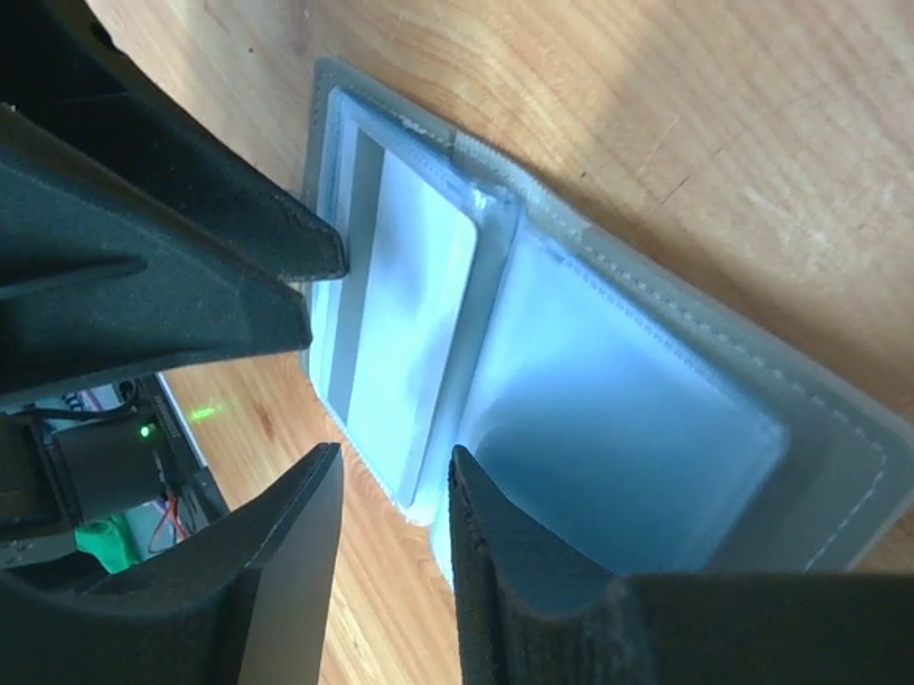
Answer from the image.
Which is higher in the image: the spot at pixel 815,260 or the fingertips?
The spot at pixel 815,260

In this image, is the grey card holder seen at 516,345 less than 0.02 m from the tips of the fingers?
No

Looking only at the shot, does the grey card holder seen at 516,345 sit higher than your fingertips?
Yes

